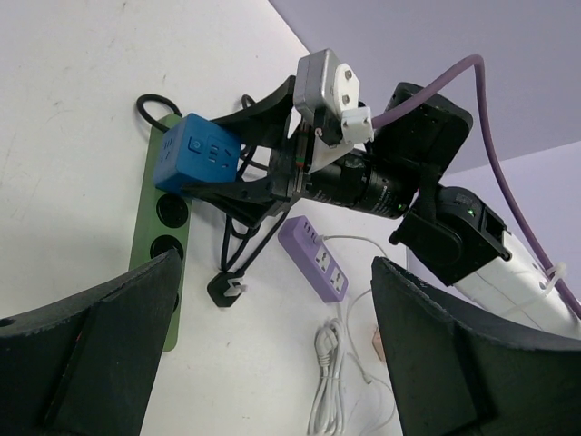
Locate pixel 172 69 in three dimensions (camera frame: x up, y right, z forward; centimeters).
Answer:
(18.8, -14.5, 44.1)

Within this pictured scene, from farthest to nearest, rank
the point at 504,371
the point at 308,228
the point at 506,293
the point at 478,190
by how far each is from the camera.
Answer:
the point at 478,190
the point at 308,228
the point at 506,293
the point at 504,371

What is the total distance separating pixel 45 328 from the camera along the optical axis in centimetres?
7.2

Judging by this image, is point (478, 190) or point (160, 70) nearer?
point (160, 70)

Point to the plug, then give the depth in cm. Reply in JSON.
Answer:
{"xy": [220, 290], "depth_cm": 41.3}

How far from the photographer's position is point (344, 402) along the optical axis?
585 millimetres

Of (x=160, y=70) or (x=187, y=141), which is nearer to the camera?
(x=187, y=141)

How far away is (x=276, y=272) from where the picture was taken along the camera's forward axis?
518mm

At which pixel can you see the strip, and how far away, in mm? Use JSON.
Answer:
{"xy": [156, 243], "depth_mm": 346}

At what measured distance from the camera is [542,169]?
880 mm

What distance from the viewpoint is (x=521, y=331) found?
0.08m

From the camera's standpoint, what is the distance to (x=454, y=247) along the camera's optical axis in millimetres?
289

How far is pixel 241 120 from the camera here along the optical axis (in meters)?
0.33

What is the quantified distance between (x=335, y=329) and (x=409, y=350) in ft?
1.59

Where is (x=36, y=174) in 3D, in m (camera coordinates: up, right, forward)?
(0.039, -0.217, 0.302)

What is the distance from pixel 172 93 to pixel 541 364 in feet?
1.51

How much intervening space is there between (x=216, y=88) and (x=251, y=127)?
198 millimetres

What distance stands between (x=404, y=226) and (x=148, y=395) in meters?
0.24

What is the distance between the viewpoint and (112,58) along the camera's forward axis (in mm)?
379

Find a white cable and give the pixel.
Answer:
(327,391)
